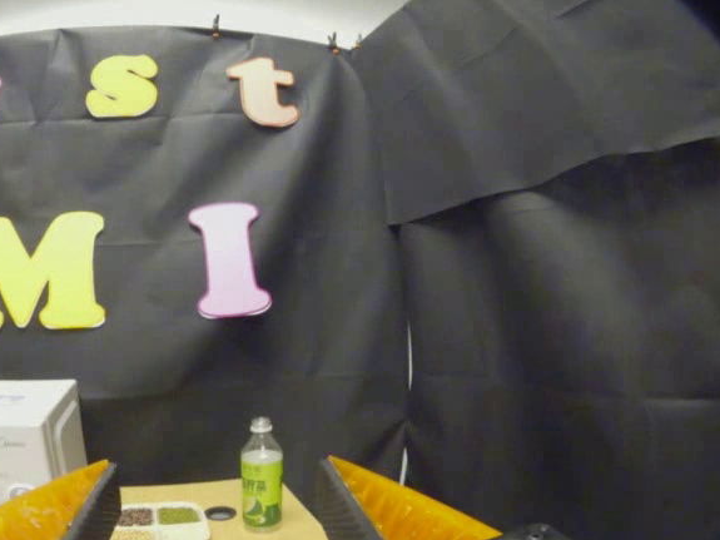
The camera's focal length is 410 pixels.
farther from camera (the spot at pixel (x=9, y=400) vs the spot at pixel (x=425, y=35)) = spot at pixel (x=425, y=35)
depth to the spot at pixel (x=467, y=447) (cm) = 83.4
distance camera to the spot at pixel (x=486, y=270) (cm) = 85.0
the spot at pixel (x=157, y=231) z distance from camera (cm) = 79.5
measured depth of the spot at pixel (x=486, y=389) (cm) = 82.4
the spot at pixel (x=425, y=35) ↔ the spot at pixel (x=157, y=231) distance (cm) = 92.0
